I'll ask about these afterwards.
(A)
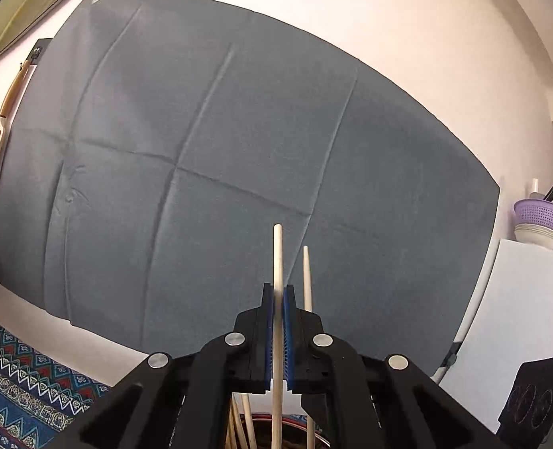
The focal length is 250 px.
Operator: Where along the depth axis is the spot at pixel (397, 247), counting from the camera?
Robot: 417 mm
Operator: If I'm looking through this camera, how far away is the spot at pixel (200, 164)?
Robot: 318 mm
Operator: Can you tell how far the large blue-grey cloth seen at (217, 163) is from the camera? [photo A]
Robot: 324 mm
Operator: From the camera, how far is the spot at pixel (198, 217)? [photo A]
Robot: 326 mm
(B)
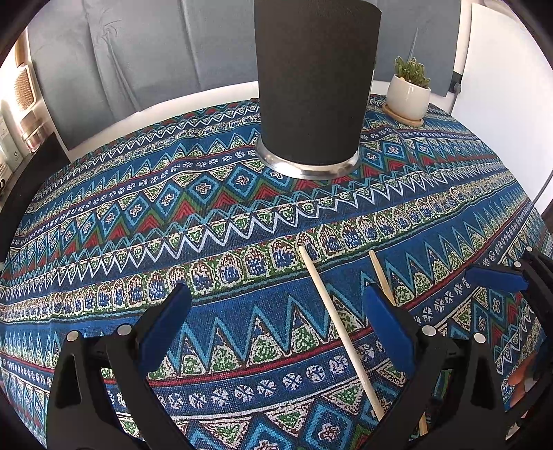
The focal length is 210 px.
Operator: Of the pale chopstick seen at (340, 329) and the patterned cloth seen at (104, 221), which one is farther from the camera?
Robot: The patterned cloth
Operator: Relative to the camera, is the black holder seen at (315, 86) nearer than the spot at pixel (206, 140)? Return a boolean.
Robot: True
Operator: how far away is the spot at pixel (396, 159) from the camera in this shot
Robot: 213 mm
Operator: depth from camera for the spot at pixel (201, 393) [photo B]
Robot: 91 mm
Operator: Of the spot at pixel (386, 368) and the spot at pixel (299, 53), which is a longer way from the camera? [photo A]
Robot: The spot at pixel (299, 53)
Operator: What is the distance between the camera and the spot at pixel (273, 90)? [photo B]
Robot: 147 mm
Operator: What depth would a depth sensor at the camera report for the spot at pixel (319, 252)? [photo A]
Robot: 376 mm
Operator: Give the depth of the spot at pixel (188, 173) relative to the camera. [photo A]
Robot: 315 mm
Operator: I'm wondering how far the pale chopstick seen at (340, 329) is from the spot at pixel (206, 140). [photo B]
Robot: 249 mm
